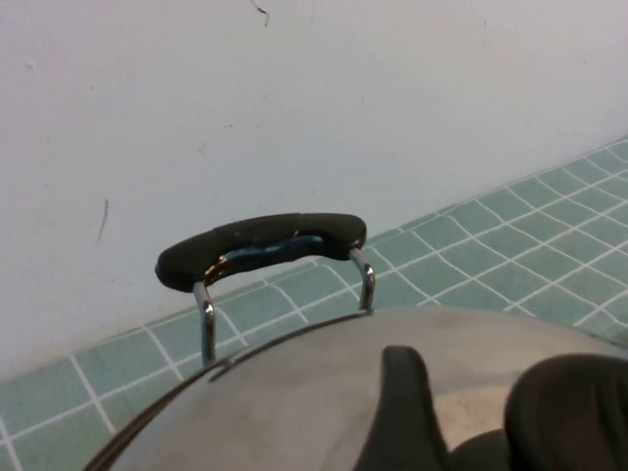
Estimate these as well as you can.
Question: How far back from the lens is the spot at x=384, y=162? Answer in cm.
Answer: Looks like 50.6 cm.

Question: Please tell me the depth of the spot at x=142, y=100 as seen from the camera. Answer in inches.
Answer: 13.8 in, roughly.

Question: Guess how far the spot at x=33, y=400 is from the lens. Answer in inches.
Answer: The camera is 15.8 in from the spot at x=33, y=400.

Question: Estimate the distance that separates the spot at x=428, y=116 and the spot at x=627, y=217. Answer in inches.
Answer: roughly 11.6 in

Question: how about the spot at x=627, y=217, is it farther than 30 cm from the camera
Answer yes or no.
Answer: Yes.

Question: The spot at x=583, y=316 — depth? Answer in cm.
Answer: Roughly 49.8 cm.

